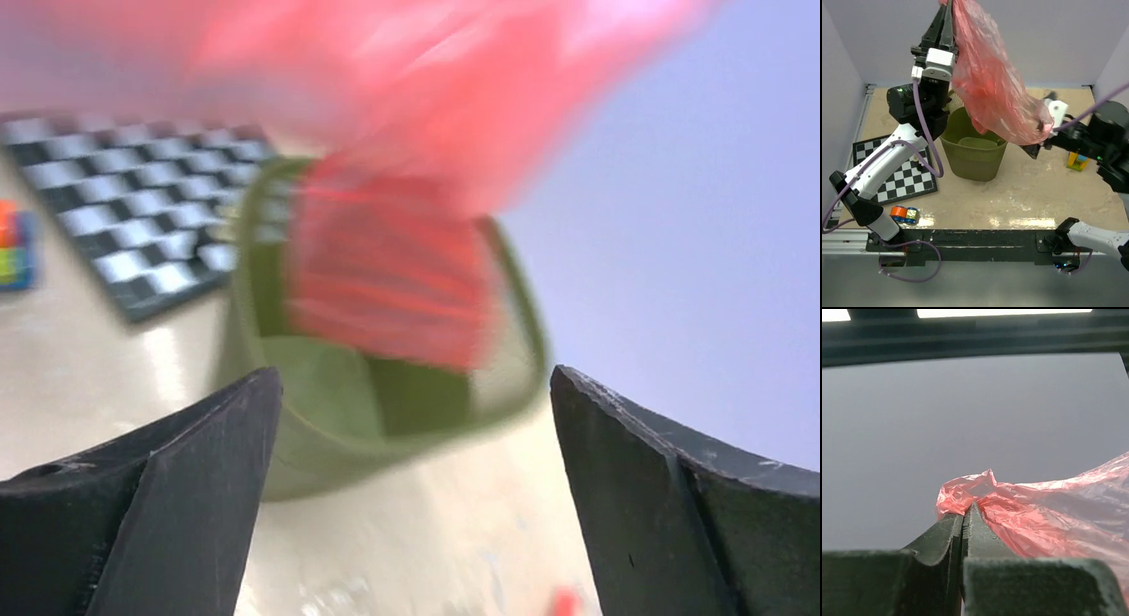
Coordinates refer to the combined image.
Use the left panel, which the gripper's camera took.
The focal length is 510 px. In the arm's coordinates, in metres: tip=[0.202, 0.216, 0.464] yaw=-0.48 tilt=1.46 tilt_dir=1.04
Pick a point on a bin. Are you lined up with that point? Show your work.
Bin: pixel (346, 449)
Going straight down, the gripper lands at: (219, 557)
Error right in the image ≈ 0.035 m
Error up in the image ≈ 0.034 m
Image right, in the arm's axes = (cos(yaw), sin(yaw)) = (cos(-0.48), sin(-0.48)) = (0.887, -0.462)
Image up, in the arm's axes = (-sin(yaw), cos(yaw)) = (0.462, 0.887)
Move = error right × image right + error up × image up = 0.035 × (0.887, -0.462) + 0.034 × (0.462, 0.887) = (0.047, 0.014) m
New position = tip + move = (0.202, 0.216) + (0.047, 0.014) = (0.249, 0.230) m
Length of the move = √(0.047² + 0.014²) = 0.049 m
Lined up (within 0.02 m)? 0.049 ≥ 0.02, so no
